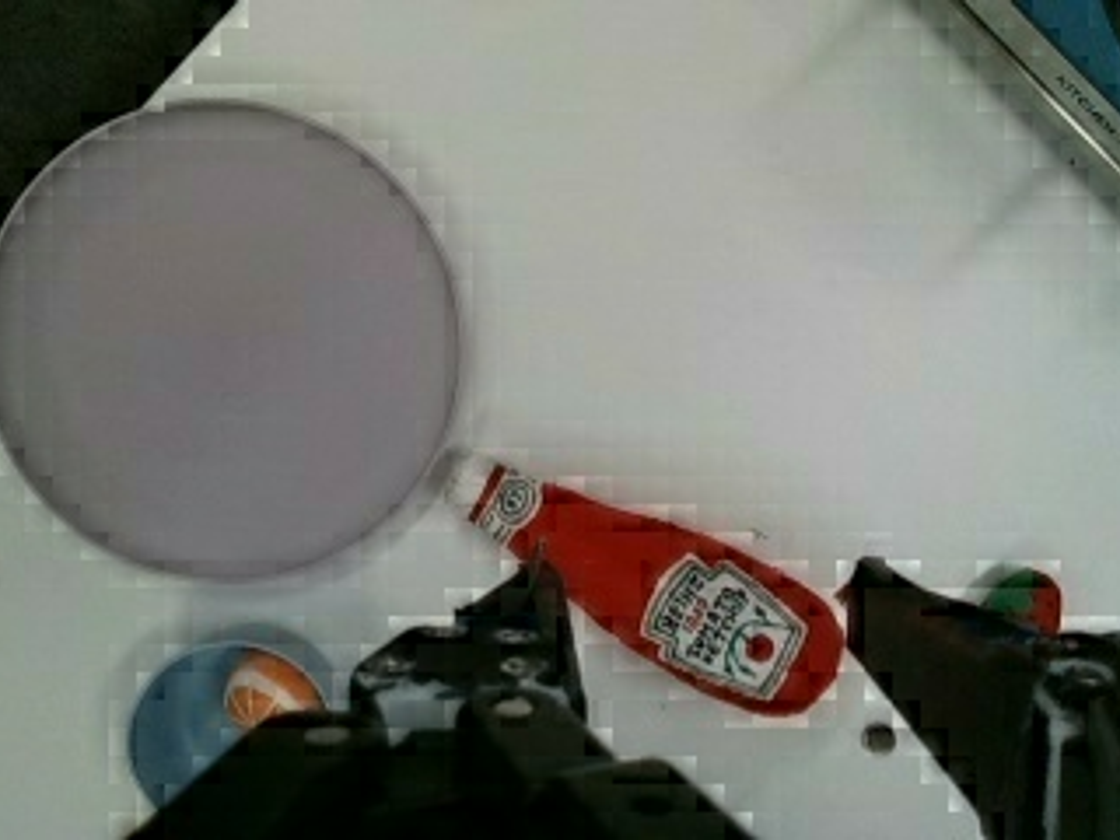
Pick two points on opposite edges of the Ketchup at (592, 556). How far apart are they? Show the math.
Actual span ≈ 21.3 cm
Endpoints: (454, 487), (836, 678)
Span in pixels = √((836 - 454)² + (678 - 487)²) = 427 px
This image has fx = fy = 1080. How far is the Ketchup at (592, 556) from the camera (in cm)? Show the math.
Depth = focal length × actual span / span in pixels = 1080 × 21.3 / 427 = 53.9 cm
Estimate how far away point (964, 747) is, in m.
0.145
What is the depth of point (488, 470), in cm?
57.1
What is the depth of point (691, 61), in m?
0.587
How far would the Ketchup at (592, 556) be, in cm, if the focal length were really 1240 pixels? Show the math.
Depth = focal length × actual span / span in pixels = 1240 × 21.3 / 427 = 61.9 cm
